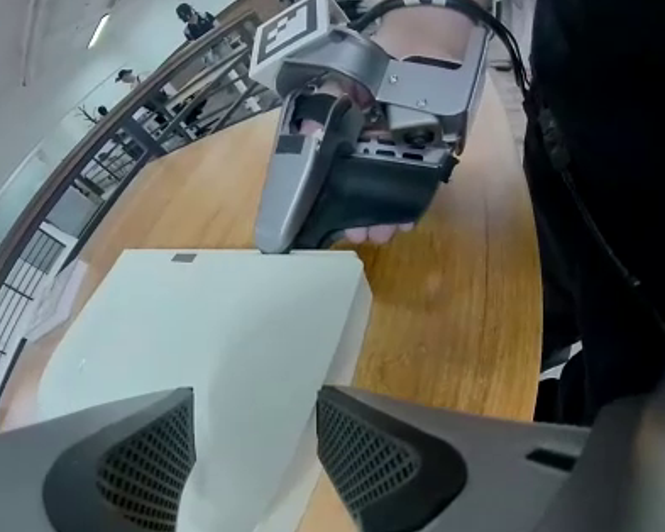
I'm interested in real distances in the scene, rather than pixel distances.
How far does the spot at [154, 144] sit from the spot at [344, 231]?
1103 millimetres.
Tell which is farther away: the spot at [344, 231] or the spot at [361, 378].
The spot at [344, 231].
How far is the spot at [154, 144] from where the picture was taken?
842 millimetres.
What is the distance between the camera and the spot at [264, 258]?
163 millimetres.
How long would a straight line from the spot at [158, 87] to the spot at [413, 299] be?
1283 millimetres.
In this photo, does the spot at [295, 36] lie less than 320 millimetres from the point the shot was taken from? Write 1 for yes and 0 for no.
1
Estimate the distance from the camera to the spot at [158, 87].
799 millimetres.
